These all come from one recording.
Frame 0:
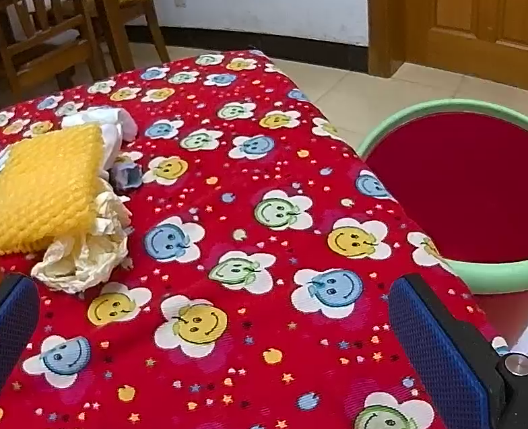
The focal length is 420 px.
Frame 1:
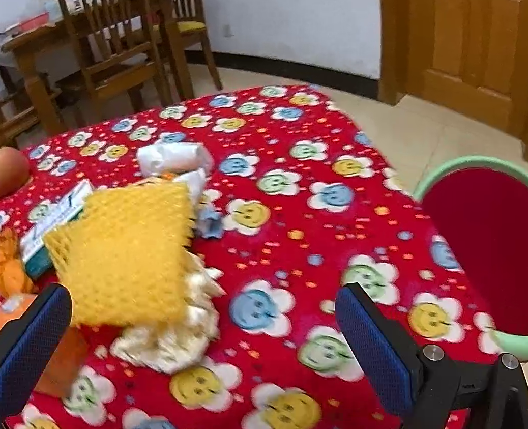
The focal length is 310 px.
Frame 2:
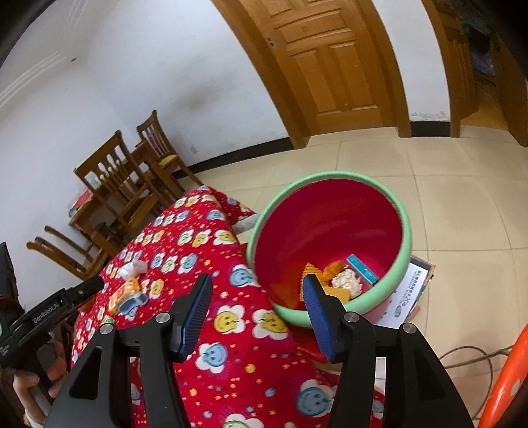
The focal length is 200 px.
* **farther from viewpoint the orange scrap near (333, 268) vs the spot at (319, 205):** the orange scrap near (333, 268)
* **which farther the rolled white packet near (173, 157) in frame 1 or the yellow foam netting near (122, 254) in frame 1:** the rolled white packet
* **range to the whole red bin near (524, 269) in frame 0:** 0.24 m
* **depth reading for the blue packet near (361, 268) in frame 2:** 0.39 m
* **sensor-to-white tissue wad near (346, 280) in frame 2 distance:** 0.40 m
